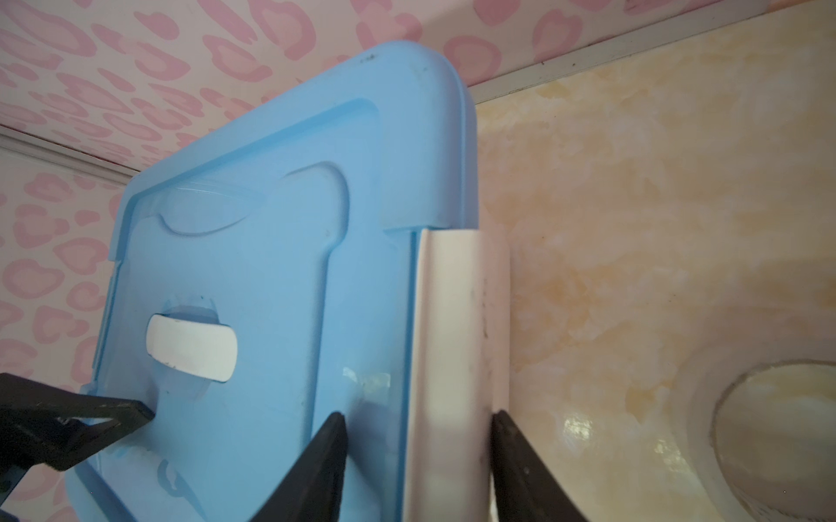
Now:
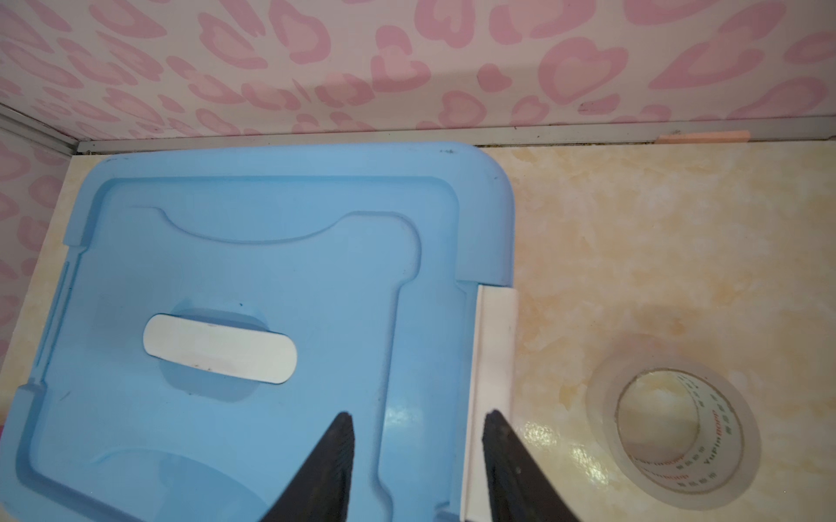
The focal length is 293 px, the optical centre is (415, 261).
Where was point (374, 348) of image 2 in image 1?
[297, 336]
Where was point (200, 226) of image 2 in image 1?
[181, 227]
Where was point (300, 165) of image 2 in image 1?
[240, 142]
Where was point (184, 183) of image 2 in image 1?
[173, 189]
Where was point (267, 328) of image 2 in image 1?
[218, 320]
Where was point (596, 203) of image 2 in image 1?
[665, 127]
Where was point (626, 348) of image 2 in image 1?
[733, 329]
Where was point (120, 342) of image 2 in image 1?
[134, 343]
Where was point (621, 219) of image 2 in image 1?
[708, 141]
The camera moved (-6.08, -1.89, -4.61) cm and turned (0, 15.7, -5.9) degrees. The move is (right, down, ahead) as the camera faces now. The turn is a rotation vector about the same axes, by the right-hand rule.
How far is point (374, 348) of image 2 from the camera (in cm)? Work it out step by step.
Match in image 1: (297, 336)
Lens distortion: small
With the camera's turn undone = (297, 336) rotated by (0, -15.7, 5.9) degrees = (180, 330)
Shift in x = 180 - 374 = -194 px
Pixels from centre = 180 - 415 = -235 px
Depth = (focal length · move right - pixels from centre · move ahead) / shift = (293 · (-6.08) - (-235) · (-4.61)) / (-194) = (-1781.44 - 1083.35) / (-194) = -2864.79 / (-194) = 14.8 cm
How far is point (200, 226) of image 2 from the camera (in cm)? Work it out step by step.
Match in image 1: (181, 227)
Lens distortion: small
With the camera's turn undone = (181, 227) rotated by (0, -15.7, 5.9) degrees = (15, 179)
Shift in x = 15 - 200 = -185 px
Pixels from centre = 15 - 415 = -400 px
Depth = (focal length · move right - pixels from centre · move ahead) / shift = (293 · (-6.08) - (-400) · (-4.61)) / (-185) = (-1781.44 - 1844) / (-185) = -3625.44 / (-185) = 19.6 cm
